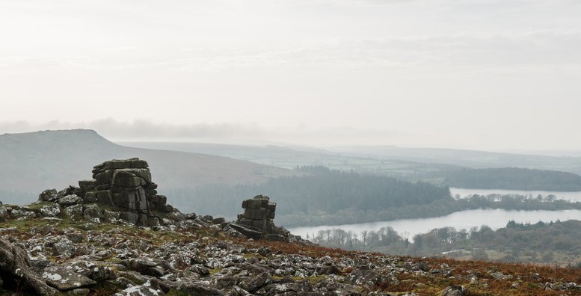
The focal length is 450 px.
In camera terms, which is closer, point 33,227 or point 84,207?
point 33,227

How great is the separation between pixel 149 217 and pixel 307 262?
3007 centimetres

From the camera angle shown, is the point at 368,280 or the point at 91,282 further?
the point at 368,280

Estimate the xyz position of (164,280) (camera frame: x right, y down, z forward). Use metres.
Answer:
(-4.47, 4.71, 15.20)

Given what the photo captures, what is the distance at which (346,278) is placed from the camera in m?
23.7

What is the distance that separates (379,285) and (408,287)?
1.38 m

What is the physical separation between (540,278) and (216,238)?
30.3 meters

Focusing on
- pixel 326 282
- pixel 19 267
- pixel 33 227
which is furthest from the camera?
pixel 33 227

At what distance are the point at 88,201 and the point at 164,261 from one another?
32538 millimetres

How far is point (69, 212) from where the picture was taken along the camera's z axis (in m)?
46.1

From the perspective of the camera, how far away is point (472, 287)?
21569mm

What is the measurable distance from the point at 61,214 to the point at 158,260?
28526 mm

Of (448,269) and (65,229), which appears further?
(65,229)

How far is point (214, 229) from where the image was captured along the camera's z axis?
5335 centimetres

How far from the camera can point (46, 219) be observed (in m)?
41.7

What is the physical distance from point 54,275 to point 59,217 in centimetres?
3763

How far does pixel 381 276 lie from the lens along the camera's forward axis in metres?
23.2

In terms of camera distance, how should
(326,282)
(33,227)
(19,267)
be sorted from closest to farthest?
(19,267) → (326,282) → (33,227)

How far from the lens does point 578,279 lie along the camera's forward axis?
84.8ft

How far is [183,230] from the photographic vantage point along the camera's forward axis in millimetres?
49756

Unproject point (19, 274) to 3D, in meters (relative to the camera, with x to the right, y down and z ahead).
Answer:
(-6.49, 3.05, 10.12)

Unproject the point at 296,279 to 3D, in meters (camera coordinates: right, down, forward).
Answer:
(0.27, 6.60, 21.92)

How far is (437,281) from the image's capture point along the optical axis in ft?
79.4
